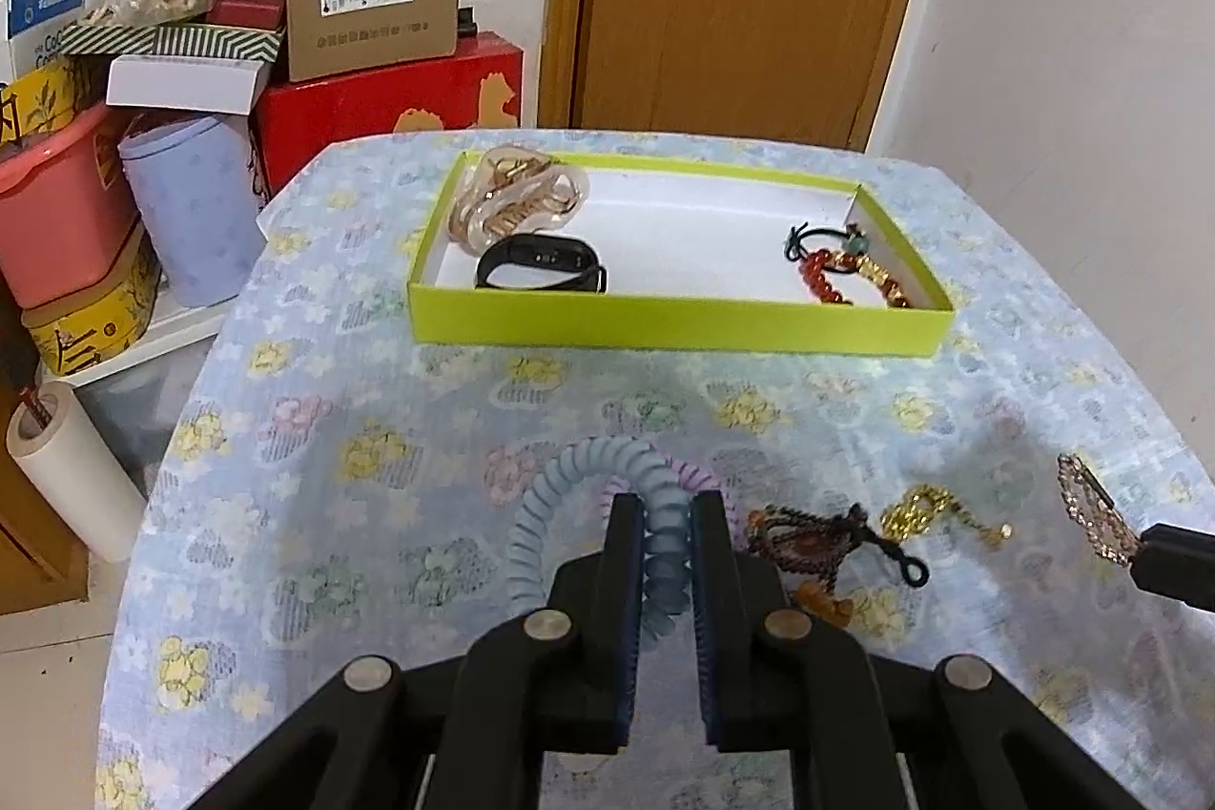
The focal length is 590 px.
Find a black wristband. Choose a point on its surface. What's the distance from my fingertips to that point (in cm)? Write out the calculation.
Where the fingertips would meet: pixel (662, 509), depth ~ 13.1 cm
Black wristband: pixel (564, 255), depth ~ 30.3 cm
Ahead = object depth - fingertip depth = 30.3 - 13.1 = 17.2 cm
Right of the fingertips ~ -5.2 cm
Down from the fingertips ~ -8.8 cm
Total distance = sqrt(ahead**2 + right**2 + down**2) = sqrt(17.2**2 + (-5.2)**2 + (-8.8)**2) = 20.0 cm
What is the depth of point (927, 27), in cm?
125.3
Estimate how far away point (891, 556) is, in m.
0.199
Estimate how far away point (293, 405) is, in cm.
22.1
